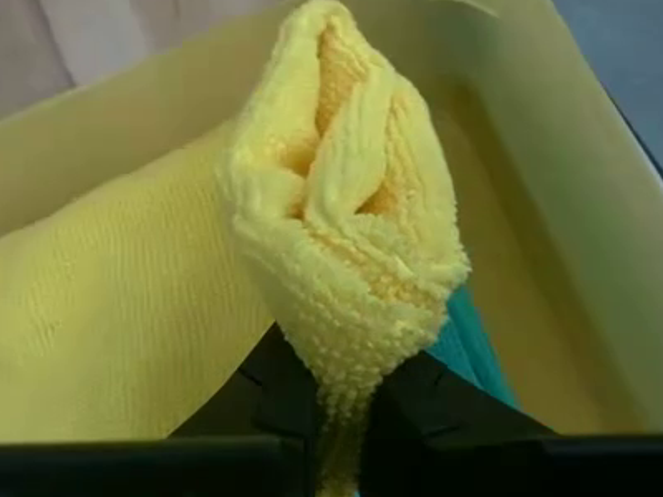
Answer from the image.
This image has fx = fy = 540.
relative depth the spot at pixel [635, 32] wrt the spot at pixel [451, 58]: 78 centimetres
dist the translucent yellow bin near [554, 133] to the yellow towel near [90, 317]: 13 centimetres
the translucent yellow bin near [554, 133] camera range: 14 centimetres
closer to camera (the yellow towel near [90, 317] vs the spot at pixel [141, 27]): the yellow towel near [90, 317]
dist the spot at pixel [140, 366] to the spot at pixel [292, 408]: 8 centimetres
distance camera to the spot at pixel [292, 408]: 6 centimetres
